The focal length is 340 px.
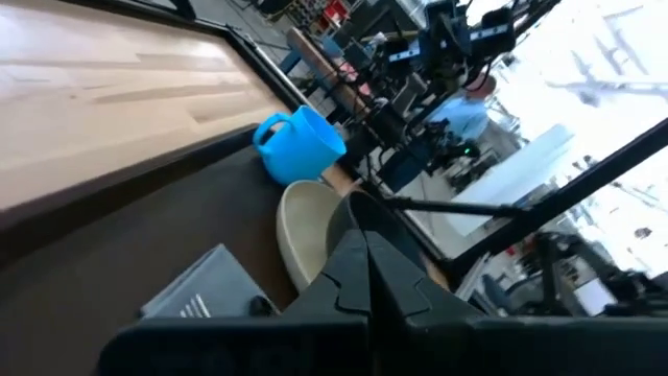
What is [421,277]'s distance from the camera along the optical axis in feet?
0.244

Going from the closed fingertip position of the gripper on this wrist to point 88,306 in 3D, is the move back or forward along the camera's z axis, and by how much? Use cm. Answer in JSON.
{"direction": "forward", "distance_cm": 7.6}

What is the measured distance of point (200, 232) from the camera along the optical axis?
28.7 cm

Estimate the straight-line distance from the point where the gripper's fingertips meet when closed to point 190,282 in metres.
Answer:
0.174

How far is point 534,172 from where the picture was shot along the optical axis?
4.486 m

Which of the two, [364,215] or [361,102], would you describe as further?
[361,102]

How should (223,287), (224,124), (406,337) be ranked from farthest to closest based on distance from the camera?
(224,124) → (223,287) → (406,337)

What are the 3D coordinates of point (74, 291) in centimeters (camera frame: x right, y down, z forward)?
(-14.5, 5.6, 18.5)

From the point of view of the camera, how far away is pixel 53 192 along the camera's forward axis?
20.4 centimetres

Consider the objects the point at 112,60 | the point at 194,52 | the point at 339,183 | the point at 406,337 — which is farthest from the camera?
the point at 339,183

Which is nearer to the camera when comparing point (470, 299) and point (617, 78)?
point (470, 299)

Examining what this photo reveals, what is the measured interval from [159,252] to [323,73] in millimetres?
1679

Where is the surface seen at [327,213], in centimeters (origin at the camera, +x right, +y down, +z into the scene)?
(-1.3, 3.1, 47.5)

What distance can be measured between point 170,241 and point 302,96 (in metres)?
0.619

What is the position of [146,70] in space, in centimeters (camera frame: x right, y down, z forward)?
(-22.2, -14.1, 39.2)

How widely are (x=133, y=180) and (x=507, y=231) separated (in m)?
0.734

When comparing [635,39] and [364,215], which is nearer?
[364,215]

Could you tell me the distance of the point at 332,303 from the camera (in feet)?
0.205

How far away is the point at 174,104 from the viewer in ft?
1.270

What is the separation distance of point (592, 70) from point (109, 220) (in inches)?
212.33

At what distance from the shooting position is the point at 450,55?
19.50 inches

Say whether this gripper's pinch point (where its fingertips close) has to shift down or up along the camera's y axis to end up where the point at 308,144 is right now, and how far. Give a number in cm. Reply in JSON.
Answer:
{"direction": "up", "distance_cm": 7.7}

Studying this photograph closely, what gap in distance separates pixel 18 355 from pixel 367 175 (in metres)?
0.673

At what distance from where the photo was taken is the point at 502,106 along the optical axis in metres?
4.638

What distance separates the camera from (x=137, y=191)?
0.858 ft

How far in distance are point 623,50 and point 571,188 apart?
15.643ft

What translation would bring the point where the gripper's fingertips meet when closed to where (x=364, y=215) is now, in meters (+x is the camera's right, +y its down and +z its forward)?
(0.028, 0.014, 0.345)
